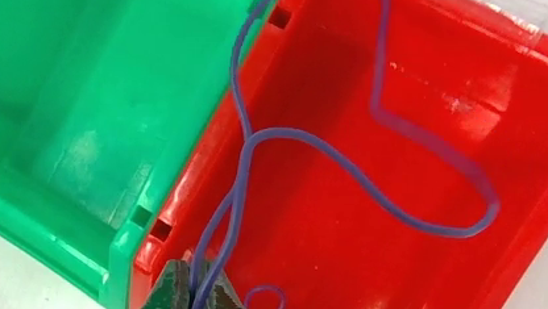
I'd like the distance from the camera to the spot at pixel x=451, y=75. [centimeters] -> approximately 25.6 centimeters
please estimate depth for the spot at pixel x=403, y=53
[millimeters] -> approximately 255 millimeters
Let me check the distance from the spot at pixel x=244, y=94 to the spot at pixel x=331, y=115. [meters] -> approximately 0.081 meters
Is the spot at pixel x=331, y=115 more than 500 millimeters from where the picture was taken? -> nope
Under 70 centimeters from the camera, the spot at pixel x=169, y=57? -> yep
